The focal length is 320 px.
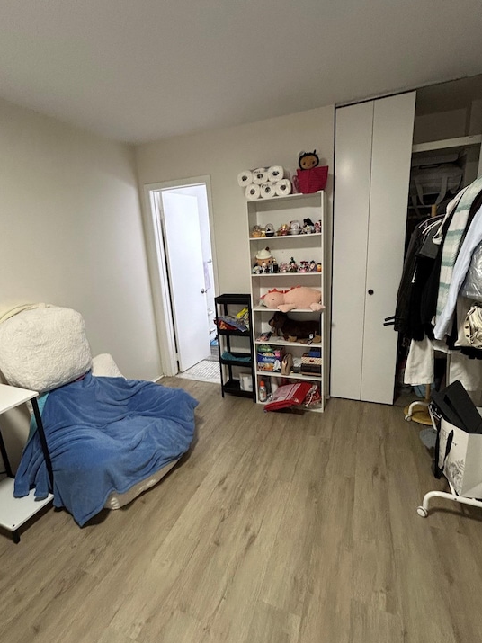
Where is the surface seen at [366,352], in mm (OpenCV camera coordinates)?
(1080, 262, 2831)

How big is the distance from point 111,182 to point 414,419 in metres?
3.27

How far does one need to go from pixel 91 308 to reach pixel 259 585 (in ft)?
7.40

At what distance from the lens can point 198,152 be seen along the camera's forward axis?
2965mm

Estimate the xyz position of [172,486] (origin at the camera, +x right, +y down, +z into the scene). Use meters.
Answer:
(-0.45, 1.06, 2.06)

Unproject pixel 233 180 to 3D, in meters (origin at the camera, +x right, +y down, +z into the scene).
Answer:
(-0.08, -1.29, 2.91)

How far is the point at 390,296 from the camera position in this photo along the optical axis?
266 centimetres

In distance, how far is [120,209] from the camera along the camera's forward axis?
300cm

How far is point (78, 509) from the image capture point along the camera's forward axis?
5.67ft

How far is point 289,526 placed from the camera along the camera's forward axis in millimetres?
1742

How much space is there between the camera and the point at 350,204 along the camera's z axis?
2.61 meters

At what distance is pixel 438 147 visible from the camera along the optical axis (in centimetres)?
237

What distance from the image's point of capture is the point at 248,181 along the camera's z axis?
8.63ft

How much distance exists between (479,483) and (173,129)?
10.8 ft

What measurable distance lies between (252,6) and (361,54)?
2.60ft

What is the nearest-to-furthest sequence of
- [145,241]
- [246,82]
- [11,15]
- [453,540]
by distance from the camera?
[11,15] < [453,540] < [246,82] < [145,241]

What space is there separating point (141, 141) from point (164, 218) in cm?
73

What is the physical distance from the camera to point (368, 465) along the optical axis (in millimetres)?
2169

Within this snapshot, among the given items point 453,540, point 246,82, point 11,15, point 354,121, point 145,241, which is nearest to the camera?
point 11,15

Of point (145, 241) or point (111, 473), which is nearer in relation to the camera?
point (111, 473)

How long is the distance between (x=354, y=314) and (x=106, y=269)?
2.23m

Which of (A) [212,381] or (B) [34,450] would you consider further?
(A) [212,381]

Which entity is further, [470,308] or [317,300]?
[317,300]
